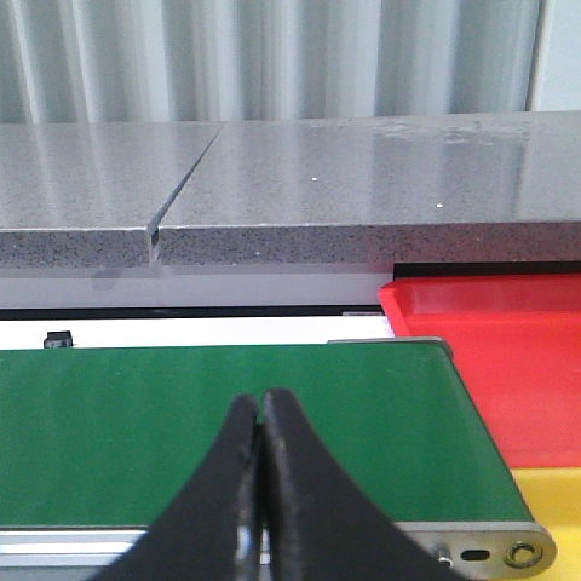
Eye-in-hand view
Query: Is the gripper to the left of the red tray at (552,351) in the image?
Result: Yes
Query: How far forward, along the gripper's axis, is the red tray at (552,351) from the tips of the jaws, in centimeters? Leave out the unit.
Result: 32.5
